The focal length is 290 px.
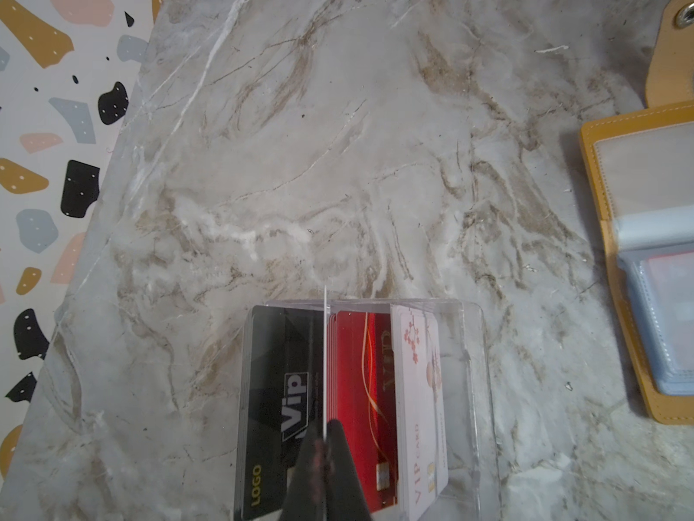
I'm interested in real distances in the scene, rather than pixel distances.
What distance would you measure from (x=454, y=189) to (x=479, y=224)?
28 mm

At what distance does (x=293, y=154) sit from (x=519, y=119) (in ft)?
0.539

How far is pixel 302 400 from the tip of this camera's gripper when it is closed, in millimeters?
59

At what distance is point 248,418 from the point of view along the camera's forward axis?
0.126m

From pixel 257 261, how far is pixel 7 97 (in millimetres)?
260

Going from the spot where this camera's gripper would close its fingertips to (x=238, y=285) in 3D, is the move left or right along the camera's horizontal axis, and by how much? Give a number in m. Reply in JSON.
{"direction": "left", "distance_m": 0.080}

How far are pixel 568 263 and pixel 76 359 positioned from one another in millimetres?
396

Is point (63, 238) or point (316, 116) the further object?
point (63, 238)

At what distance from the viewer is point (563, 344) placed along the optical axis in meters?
0.176

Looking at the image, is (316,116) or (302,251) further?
(316,116)

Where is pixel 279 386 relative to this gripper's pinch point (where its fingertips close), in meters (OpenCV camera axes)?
(-0.025, 0.003, 0.049)

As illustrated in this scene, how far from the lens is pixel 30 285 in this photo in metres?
0.262

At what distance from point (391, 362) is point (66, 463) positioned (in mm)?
298

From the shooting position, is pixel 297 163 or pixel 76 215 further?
pixel 76 215

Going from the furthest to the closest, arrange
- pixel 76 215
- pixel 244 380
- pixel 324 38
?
pixel 76 215
pixel 324 38
pixel 244 380

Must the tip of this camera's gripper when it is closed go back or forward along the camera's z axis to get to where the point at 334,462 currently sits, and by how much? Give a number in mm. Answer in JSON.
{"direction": "back", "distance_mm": 18}

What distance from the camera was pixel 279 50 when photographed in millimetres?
277

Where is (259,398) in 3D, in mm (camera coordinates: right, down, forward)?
(-41, 60, 132)

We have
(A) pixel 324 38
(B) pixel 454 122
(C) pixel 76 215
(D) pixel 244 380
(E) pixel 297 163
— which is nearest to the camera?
(D) pixel 244 380

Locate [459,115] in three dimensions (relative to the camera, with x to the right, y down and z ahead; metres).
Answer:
(0.080, -0.096, 0.222)

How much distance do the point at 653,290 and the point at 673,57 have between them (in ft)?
0.417

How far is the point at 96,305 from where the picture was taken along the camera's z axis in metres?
0.258

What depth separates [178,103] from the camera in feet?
0.959

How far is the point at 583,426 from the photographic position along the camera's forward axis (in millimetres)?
165

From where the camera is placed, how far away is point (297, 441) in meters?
0.141

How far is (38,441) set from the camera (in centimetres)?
23.8

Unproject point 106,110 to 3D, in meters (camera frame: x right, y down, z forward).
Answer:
(-0.269, -0.156, 0.313)
